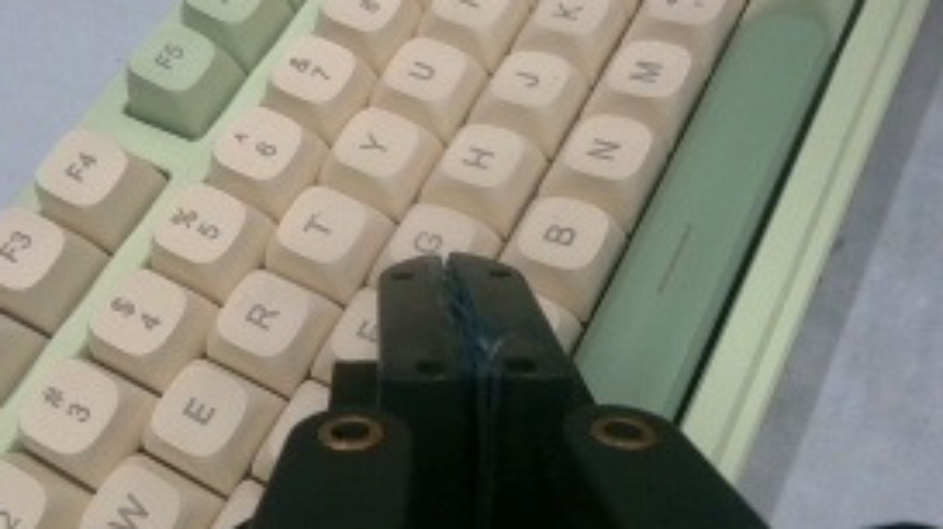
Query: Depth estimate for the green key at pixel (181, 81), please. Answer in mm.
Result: 143
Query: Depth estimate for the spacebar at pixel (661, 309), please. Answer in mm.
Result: 115
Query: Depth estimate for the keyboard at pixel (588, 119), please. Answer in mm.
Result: 131
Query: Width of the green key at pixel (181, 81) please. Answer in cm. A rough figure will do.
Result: 2
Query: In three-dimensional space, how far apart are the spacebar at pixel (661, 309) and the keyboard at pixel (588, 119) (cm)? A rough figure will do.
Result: 4
